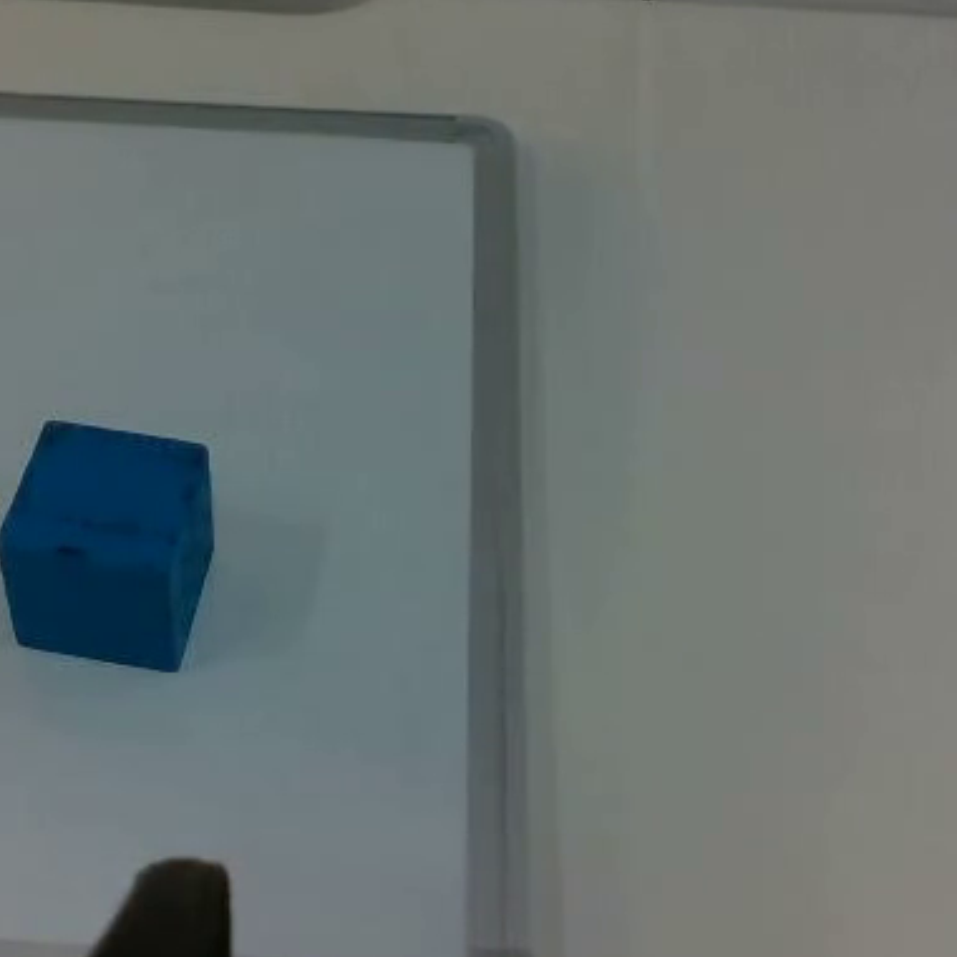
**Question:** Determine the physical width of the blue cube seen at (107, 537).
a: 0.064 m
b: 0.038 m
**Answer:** a

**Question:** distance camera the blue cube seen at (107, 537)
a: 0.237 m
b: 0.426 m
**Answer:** b

